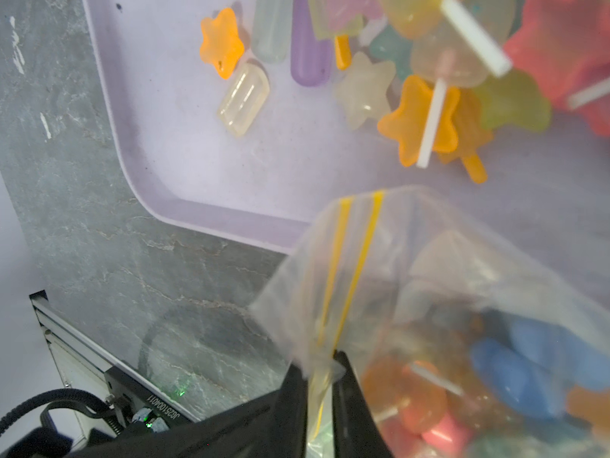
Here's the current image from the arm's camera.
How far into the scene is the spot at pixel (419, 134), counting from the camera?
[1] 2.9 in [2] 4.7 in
[1]
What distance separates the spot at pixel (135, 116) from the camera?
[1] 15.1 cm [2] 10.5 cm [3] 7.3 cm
[1]
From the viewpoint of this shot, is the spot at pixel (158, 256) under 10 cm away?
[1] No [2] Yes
[1]
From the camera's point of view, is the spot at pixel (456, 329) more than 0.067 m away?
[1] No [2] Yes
[2]
